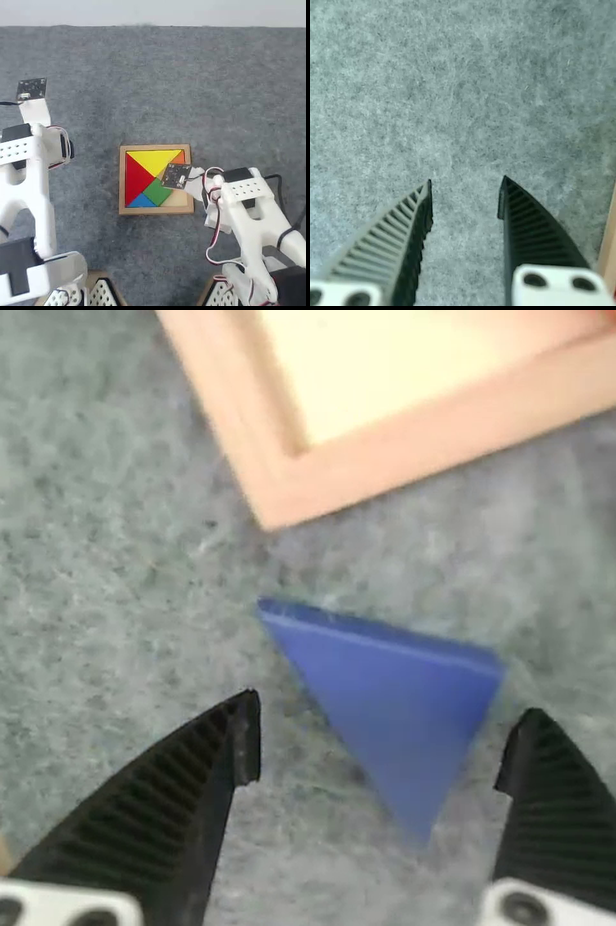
- the blue-violet triangle at x=396, y=688 depth (millimetres): 115
- the spot at x=199, y=342 depth estimate (millimetres): 87
- depth to the spot at x=391, y=437 (millimetres): 92
- which farther the spot at x=275, y=903 or the spot at x=557, y=745: spot at x=275, y=903
- Distance (the spot at x=199, y=342, the blue-violet triangle at x=396, y=688) (millimetres): 70
- the spot at x=330, y=447 distance from viewpoint (millimetres): 94
- shallower of the spot at x=541, y=907 and the spot at x=178, y=390: spot at x=541, y=907
